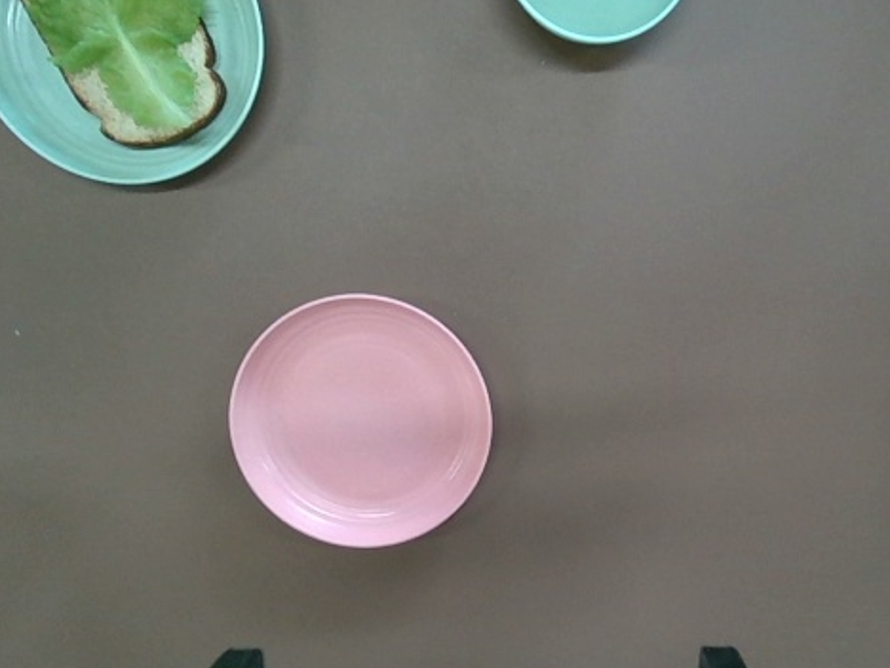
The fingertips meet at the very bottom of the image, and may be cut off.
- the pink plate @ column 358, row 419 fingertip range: 43.8 centimeters
